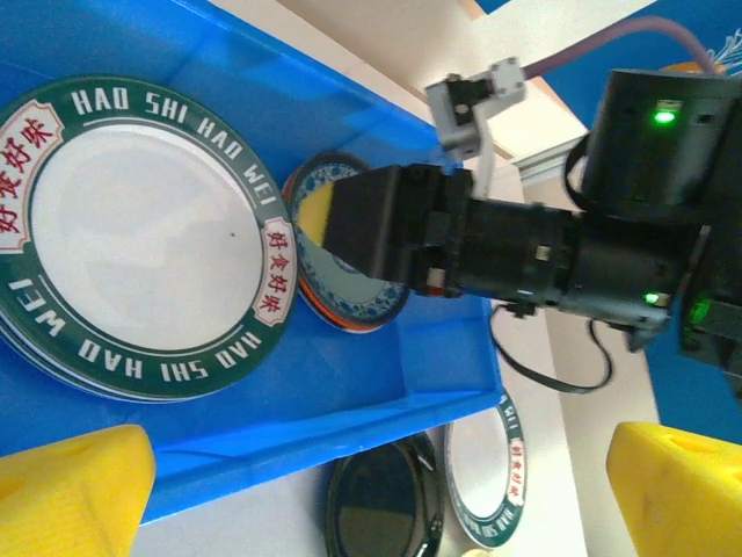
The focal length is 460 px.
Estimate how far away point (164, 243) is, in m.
0.257
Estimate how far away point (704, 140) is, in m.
0.187
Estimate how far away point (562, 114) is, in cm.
71.0
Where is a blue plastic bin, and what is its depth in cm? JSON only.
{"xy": [336, 393], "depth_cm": 36.7}
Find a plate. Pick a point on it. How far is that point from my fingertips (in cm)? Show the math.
Where the fingertips would meet: at (379, 447), depth ≈ 9.4 cm
Plate: at (147, 244), depth ≈ 25.0 cm
Ahead = object depth - fingertip depth = 25.0 - 9.4 = 15.6 cm
Right of the fingertips ≈ -12.5 cm
Down from the fingertips ≈ -5.3 cm
Distance = √(ahead² + right² + down²) = √(15.6² + (-12.5)² + (-5.3)²) = 20.7 cm
